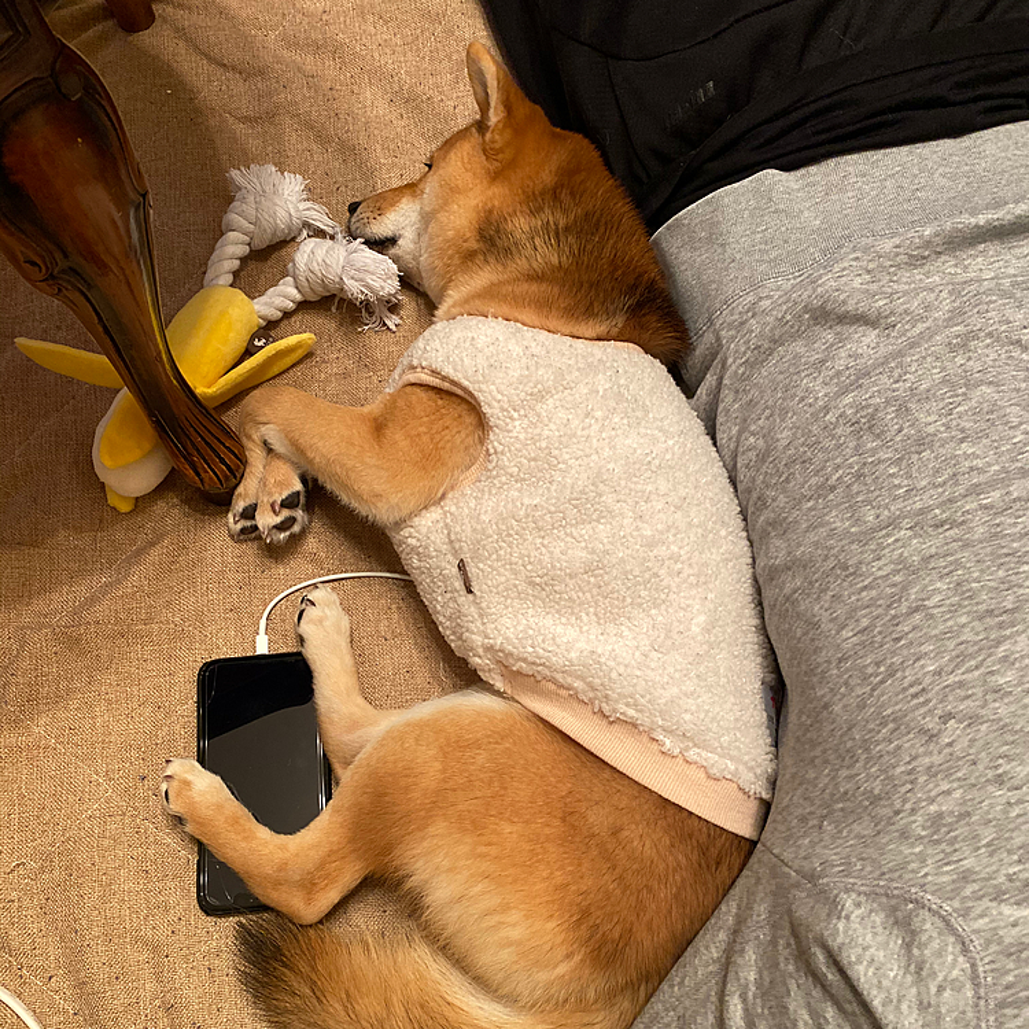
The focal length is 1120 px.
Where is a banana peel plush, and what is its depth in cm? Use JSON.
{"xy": [196, 362], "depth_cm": 68.5}
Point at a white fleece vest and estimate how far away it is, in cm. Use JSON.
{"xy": [598, 564], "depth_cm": 58.8}
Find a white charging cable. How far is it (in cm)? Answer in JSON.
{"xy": [303, 586], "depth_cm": 69.8}
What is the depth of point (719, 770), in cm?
56.3
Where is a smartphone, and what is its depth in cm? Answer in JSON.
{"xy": [257, 758], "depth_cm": 65.9}
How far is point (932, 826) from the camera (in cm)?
49.0
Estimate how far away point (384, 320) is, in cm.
75.5
